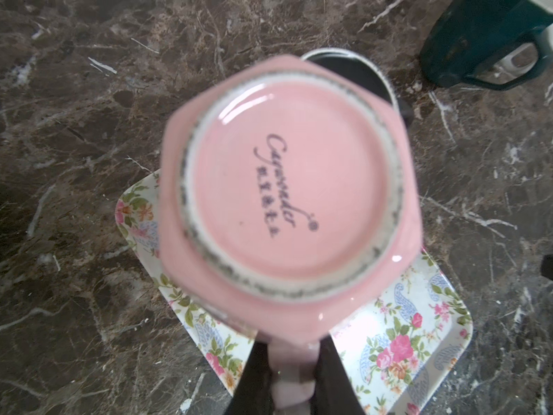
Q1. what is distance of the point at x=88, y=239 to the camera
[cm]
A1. Approximately 20.0 cm.

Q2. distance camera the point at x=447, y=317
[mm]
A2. Roughly 233 mm.

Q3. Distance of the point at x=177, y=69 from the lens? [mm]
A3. The camera is 237 mm from the point at x=177, y=69.

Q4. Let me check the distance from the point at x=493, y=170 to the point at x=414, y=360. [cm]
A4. Close to 24.4 cm.

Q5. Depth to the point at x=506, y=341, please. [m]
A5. Around 0.245 m.

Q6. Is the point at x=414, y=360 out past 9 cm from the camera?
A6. yes

